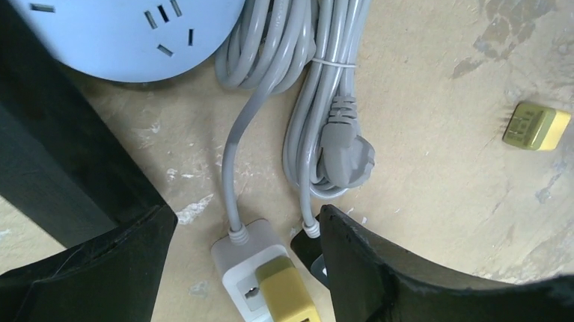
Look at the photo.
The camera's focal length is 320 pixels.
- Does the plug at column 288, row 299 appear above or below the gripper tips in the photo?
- Below
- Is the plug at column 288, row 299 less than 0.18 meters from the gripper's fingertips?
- Yes
